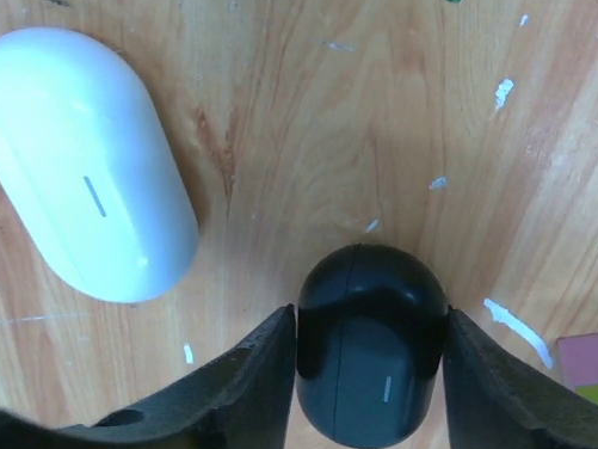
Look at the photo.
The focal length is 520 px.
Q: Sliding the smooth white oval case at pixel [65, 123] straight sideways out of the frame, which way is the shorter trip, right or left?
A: Left
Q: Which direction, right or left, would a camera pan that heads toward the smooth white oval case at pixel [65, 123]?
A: Left
